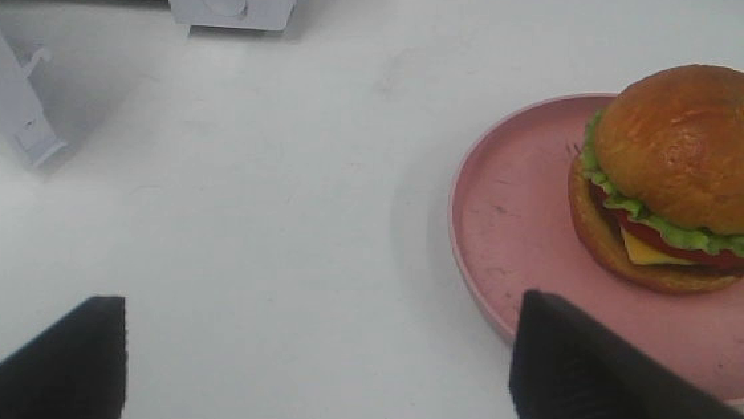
end effector to the pink plate @ (520,215) axial: 10.6 inches
finger-to-burger @ (669,179) gap: 10.0 inches
sideways move to the pink plate @ (520,215): Right by 5.1 inches
